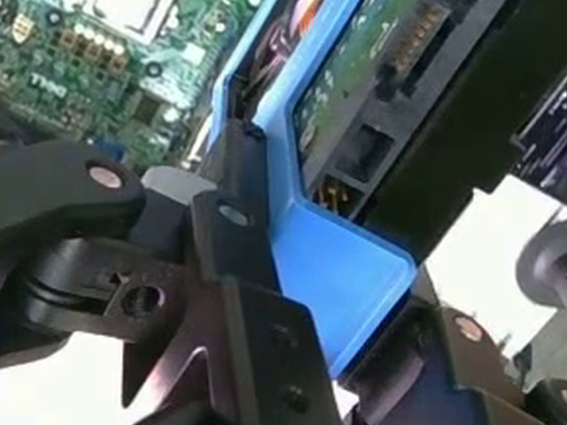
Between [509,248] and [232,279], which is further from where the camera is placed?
[509,248]

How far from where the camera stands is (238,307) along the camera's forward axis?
0.092 meters

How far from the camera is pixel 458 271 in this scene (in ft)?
2.110

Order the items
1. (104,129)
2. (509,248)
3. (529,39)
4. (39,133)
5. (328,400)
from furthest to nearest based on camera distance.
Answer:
(509,248)
(104,129)
(39,133)
(529,39)
(328,400)

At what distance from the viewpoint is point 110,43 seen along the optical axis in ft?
1.734

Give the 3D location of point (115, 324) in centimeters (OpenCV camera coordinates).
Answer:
(-2.4, 1.6, 11.0)

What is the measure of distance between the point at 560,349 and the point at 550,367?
0.164ft

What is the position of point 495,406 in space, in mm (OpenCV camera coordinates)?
(28, 25, 100)

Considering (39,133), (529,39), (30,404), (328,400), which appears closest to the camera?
(328,400)

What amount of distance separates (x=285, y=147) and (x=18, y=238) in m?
0.063

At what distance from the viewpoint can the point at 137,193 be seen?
112 millimetres

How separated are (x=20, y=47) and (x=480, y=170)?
0.472 meters

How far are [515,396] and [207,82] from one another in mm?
450

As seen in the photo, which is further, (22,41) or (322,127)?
(22,41)

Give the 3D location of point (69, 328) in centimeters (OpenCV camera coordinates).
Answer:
(-3.1, 1.7, 10.8)

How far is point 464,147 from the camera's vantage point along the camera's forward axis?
123mm

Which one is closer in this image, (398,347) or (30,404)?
(398,347)

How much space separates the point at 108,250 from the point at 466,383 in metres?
0.054

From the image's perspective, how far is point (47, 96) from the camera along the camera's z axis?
54.8 centimetres

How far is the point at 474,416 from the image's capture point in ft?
0.325

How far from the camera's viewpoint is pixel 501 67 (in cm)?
11.7

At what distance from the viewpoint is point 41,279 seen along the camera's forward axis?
10.3 centimetres

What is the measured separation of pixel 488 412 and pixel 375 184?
0.142 feet
